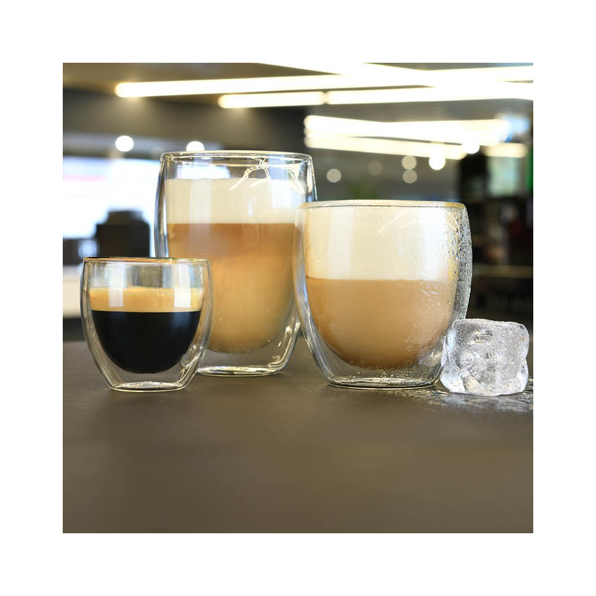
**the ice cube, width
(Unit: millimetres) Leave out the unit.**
42

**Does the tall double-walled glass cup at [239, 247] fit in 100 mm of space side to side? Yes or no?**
yes

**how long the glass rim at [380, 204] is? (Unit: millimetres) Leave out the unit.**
83

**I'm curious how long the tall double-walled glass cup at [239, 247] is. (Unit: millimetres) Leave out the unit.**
123

